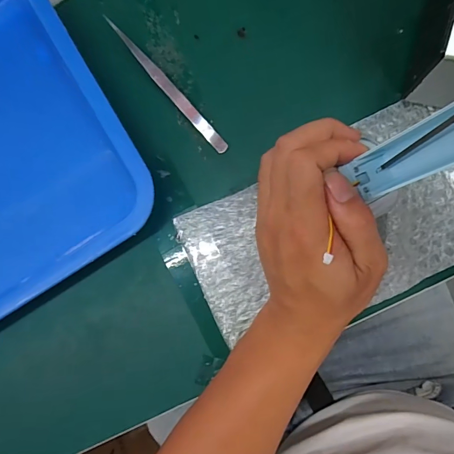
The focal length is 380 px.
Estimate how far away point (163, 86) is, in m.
0.299
